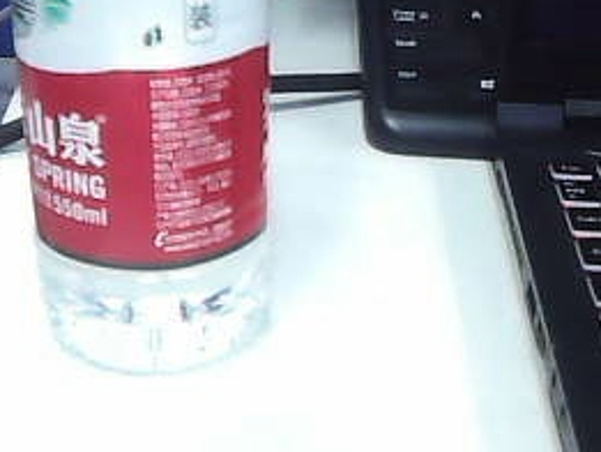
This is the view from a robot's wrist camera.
For this image, determine the depth of pixel (507, 102). I need it in cm. A rough figure will do. 38 cm.
I want to know how far pixel (176, 153) is from the camera. I need it in cm. A rough figure will do. 25 cm.
At what distance from the camera does pixel (35, 65) appear in cm? A rough figure will do. 24 cm.
What is the depth value of pixel (100, 386) in cm? A rough figure will do. 27 cm.
